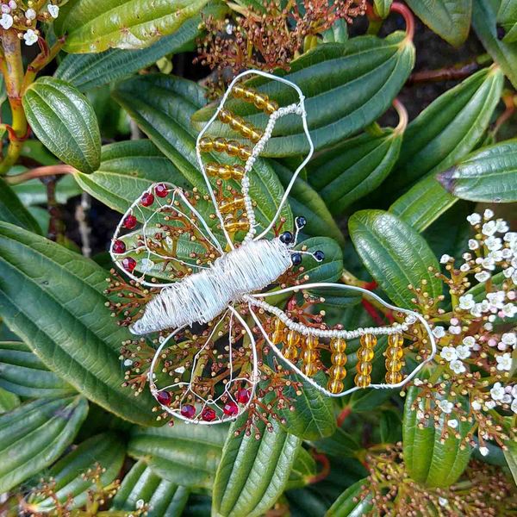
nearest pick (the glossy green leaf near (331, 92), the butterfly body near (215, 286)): The butterfly body.
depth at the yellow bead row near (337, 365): 10.7 in.
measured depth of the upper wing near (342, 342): 10.7 in.
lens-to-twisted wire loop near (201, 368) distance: 11.2 in.
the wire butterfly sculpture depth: 10.5 in.
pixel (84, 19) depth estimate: 11.2 in.
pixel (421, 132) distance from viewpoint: 13.8 in.
